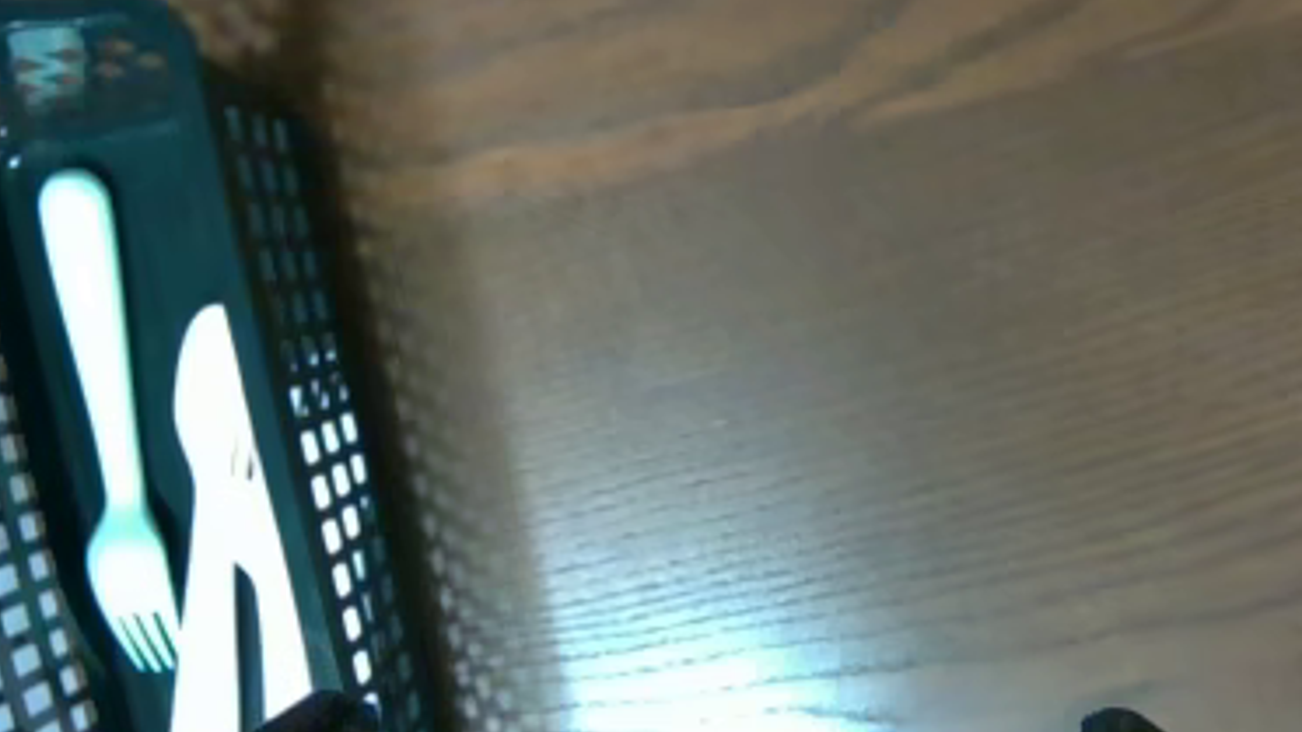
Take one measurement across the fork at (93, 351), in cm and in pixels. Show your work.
True size ≈ 15.6 cm
Edges: (65, 172), (144, 670)
Size in pixels = √((144 - 65)² + (670 - 172)²) = 504 px
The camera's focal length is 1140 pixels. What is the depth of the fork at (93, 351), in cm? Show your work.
Depth = focal length × true size / size in pixels = 1140 × 15.6 / 504 = 35.3 cm
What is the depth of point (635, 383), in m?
0.344
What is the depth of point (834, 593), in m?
0.347
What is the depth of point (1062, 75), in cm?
32.0
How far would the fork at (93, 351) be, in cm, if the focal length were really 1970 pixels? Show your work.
Depth = focal length × true size / size in pixels = 1970 × 15.6 / 504 = 61.0 cm
